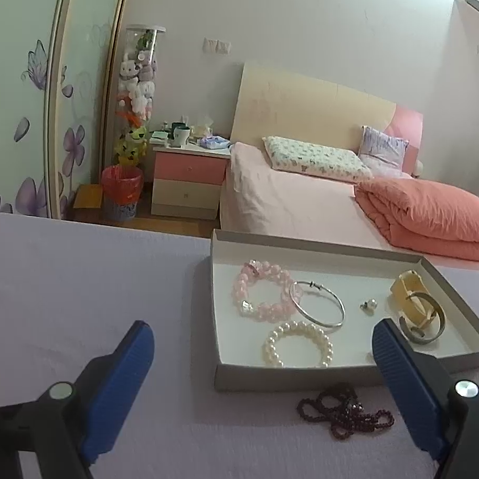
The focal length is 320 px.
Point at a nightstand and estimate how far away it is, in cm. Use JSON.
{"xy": [191, 172], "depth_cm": 187.0}
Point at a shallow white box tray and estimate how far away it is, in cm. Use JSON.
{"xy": [360, 274], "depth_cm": 43.3}
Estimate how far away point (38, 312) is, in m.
0.25
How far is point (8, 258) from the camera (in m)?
0.29
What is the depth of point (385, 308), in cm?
37.8
